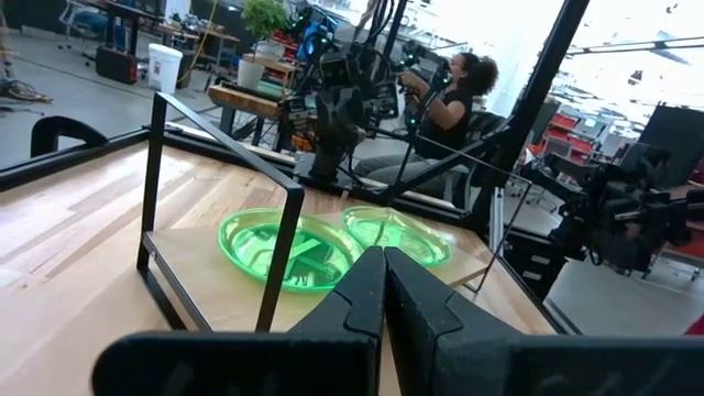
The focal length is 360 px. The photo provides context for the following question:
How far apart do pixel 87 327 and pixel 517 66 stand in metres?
5.372

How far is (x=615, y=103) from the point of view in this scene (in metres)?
4.179

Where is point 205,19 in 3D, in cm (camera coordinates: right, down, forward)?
(-197.1, -240.3, 466.9)

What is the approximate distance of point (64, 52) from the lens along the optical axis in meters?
5.000

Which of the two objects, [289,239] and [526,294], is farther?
[526,294]

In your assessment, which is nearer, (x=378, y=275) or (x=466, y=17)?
(x=378, y=275)

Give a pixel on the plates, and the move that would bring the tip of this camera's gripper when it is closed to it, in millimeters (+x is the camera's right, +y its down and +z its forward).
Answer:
(255, 244), offset (-117, 28, 278)

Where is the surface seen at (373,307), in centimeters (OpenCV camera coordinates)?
(0.4, 2.0, 6.7)

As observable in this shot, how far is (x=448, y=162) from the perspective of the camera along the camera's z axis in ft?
2.443

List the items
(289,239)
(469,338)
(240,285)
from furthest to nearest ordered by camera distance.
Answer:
(240,285)
(289,239)
(469,338)

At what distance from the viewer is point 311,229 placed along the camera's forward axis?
1.473 feet

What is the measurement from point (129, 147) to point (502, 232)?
0.740 m

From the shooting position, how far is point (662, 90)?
384.0cm

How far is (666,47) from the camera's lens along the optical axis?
12.256ft

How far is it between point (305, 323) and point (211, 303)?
0.260 metres

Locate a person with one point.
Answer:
(457, 92)

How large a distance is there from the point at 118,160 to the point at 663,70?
512.3cm

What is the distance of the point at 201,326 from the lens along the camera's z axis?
26.8cm

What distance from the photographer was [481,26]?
4558 mm
